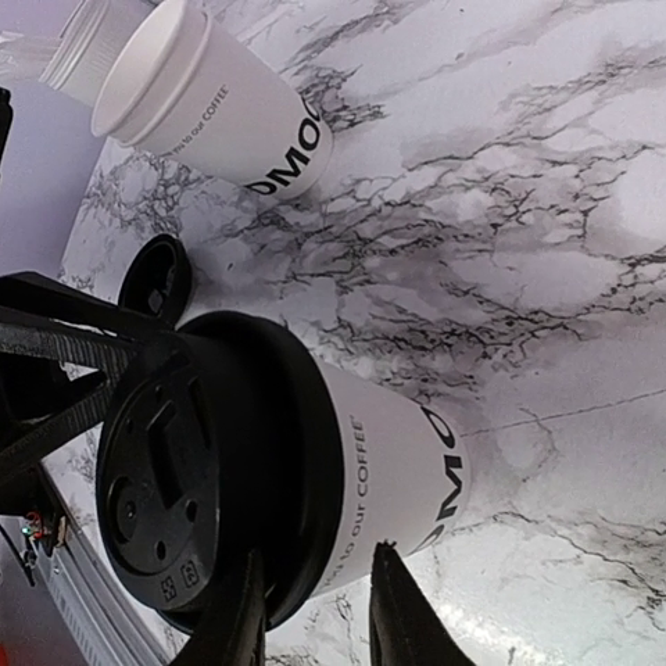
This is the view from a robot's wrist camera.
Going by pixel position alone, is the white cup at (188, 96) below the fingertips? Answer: No.
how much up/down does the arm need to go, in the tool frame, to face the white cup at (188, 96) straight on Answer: Target offset 3.8 in up.
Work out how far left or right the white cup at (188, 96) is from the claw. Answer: Something like 2.3 in left.
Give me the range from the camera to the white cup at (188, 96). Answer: Roughly 8.0 in.
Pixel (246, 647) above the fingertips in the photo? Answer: No.
